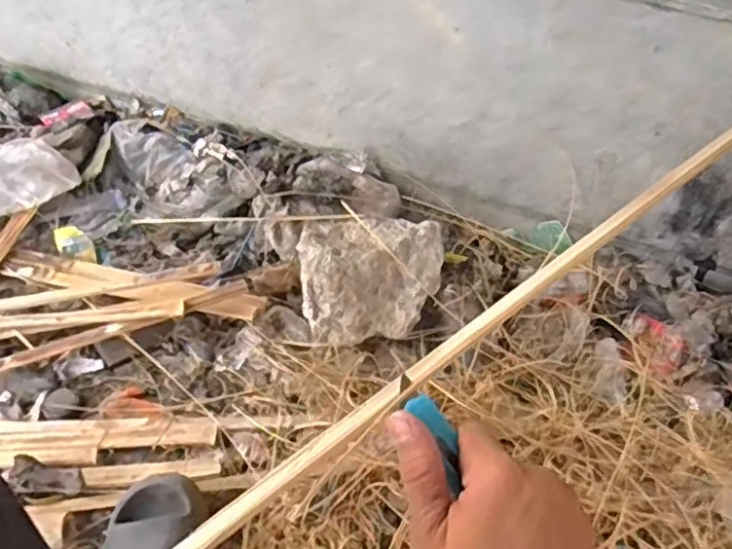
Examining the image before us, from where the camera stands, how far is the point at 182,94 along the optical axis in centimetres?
119.5

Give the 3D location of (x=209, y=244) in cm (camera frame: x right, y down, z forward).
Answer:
(-26.0, -4.9, 109.8)

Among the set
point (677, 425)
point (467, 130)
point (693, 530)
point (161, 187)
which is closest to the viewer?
point (693, 530)

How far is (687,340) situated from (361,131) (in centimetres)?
62.1

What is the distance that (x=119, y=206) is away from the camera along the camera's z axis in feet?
3.785

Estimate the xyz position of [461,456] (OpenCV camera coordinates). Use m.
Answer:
(0.050, 0.094, 0.341)

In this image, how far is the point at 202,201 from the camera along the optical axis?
1.158 m

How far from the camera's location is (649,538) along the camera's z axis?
82.1cm

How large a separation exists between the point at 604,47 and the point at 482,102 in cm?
19.4

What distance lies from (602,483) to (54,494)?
68.0cm

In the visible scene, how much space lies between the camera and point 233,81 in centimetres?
113.6

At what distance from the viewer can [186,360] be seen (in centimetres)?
97.1

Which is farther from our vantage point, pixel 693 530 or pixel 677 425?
pixel 677 425

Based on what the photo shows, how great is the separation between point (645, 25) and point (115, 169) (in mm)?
886

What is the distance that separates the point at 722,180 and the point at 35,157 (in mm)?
1082

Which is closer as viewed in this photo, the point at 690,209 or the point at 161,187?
the point at 690,209

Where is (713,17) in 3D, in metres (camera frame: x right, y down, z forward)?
(0.424, -0.315, 0.806)

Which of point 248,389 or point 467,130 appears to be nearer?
point 248,389

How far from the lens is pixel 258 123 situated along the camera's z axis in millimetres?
1168

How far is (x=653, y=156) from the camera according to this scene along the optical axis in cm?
96.5

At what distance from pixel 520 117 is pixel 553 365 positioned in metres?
0.376

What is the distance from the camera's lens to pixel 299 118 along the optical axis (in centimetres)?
113.3

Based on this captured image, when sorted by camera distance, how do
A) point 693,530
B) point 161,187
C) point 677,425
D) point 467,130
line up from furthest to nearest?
point 161,187 > point 467,130 > point 677,425 > point 693,530
